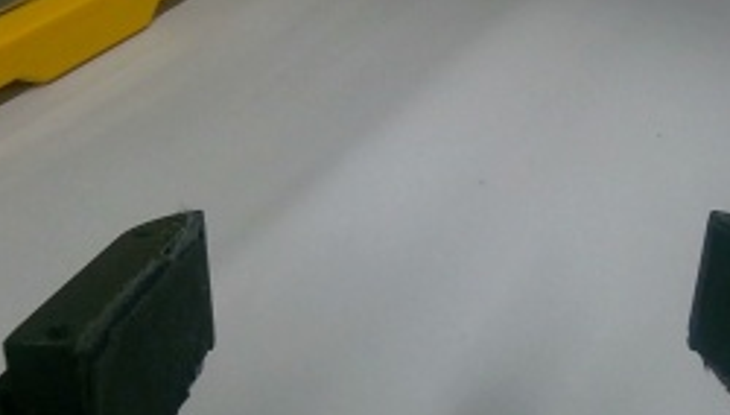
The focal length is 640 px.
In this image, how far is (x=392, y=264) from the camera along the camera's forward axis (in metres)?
0.201

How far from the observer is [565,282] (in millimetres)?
196

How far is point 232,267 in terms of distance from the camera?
0.202 metres

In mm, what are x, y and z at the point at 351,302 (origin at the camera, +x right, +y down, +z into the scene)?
(-4, 29, 193)

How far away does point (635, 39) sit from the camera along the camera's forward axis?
270 millimetres

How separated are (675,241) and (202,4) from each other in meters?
0.218

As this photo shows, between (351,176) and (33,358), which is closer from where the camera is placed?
(33,358)

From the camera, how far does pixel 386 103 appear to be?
24.6 cm

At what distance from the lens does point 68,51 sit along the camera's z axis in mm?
251

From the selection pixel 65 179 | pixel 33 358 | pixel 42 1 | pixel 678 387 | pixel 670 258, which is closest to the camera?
pixel 33 358

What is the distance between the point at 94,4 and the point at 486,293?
184 mm

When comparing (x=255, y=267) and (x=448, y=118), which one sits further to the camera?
(x=448, y=118)

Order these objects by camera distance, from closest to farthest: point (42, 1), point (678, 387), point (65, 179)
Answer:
point (678, 387) → point (65, 179) → point (42, 1)

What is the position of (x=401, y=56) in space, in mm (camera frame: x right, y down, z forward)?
(15, -62, 263)

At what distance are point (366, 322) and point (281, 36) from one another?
5.53 inches

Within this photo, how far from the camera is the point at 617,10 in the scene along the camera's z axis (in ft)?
0.928

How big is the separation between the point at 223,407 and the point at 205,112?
0.383 feet

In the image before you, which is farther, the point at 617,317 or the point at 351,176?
the point at 351,176

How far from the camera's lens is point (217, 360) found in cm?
18.2

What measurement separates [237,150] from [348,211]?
4.9 centimetres

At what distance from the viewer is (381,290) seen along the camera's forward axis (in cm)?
19.5

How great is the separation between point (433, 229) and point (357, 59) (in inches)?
3.54

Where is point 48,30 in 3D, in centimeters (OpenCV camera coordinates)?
(-11.7, -6.5, 24.0)
